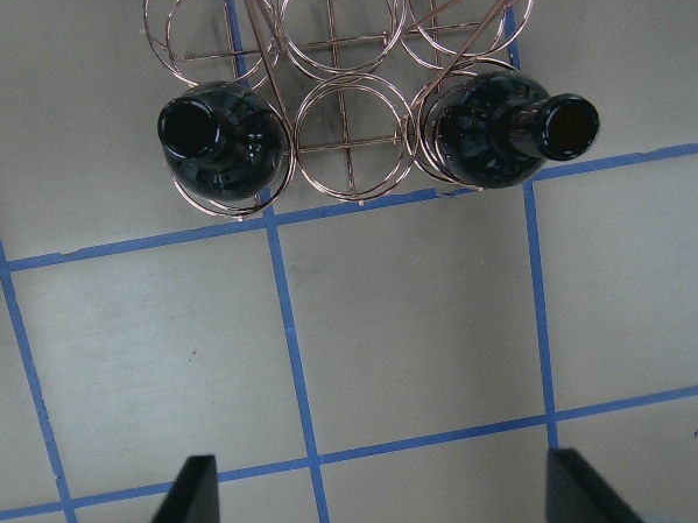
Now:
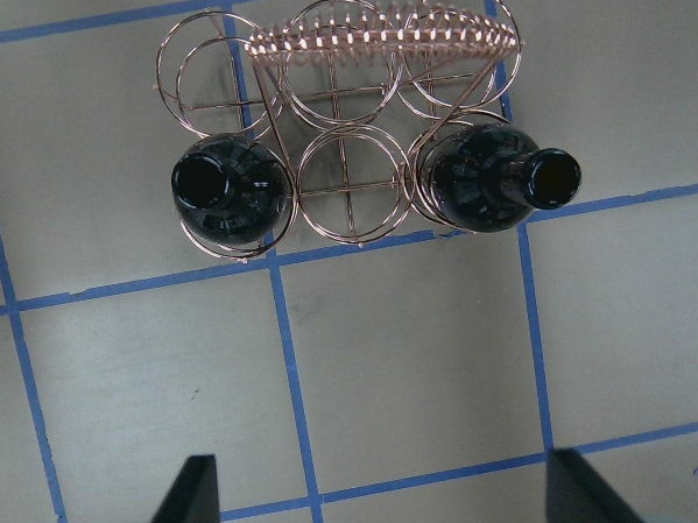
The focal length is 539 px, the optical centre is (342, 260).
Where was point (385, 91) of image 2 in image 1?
[387, 39]
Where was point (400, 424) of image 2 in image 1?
[400, 386]
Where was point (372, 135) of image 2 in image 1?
[373, 86]
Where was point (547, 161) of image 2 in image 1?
[563, 106]
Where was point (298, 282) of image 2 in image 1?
[297, 242]
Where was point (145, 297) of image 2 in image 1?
[138, 257]
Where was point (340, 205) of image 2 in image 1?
[340, 162]
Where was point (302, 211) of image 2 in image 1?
[300, 167]
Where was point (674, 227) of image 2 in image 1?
[685, 186]
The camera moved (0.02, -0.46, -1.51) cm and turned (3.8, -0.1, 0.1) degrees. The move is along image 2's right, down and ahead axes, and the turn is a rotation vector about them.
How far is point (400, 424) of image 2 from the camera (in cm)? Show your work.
Same point in image 1: (400, 386)
Lens distortion: small
Corrected for the turn = (400, 386) rotated by (-3.8, 0.1, -0.1) degrees = (402, 424)
Parallax in x = 402 - 400 = 2 px, too small to triangulate
Estimated depth ~ 52.6 cm
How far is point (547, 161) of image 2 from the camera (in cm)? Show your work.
Same point in image 1: (563, 106)
Lens distortion: small
Corrected for the turn = (563, 106) rotated by (-3.8, 0.1, -0.1) degrees = (560, 144)
Parallax in y = 144 - 161 = -17 px
Pixels from centre = 144 - 260 = -116 px
Depth = (focal length * move down - pixels from centre * move ahead) / parallax = (539 * (-0.46) - (-116) * (-1.51)) / (-17) = (-247.94 - 175.16) / (-17) = -423.1 / (-17) = 24.9 cm
